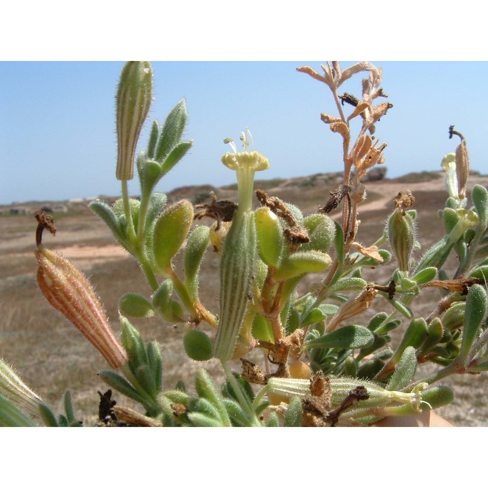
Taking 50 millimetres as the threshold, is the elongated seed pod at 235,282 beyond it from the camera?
Yes
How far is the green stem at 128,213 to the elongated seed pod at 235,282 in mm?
24 millimetres
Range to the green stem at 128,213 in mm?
122 millimetres
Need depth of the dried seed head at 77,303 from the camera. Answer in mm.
120 millimetres
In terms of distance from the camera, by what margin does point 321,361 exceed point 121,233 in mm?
20 millimetres
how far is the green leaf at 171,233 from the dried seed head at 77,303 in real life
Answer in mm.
20 millimetres
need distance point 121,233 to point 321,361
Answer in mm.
48 millimetres
